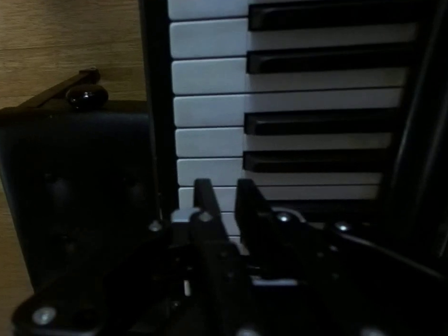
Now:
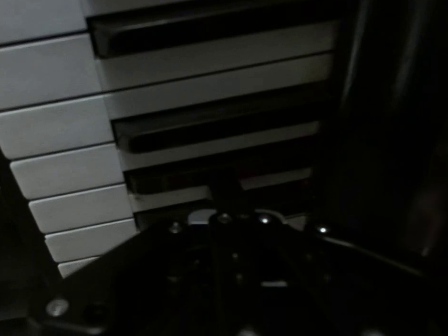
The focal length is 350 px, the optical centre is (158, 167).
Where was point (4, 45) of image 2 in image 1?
[199, 159]
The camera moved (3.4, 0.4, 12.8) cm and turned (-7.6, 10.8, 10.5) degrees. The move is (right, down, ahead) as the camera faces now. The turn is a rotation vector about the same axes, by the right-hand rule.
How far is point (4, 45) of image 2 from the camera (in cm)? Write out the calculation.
Same point in image 1: (199, 159)
Lens distortion: small
Corrected for the turn = (199, 159) rotated by (7.6, -10.8, -10.5) degrees = (127, 111)
Shift in x = 127 − 4 = 123 px
Pixels from centre = 127 − 158 = -31 px
Depth = (focal length × move right − pixels from centre × move ahead) ÷ shift = (350 × 3.4 − (-31) × 12.8) ÷ 123 = (1190 − (-396.8)) ÷ 123 = 1586.8 ÷ 123 = 12.9 cm
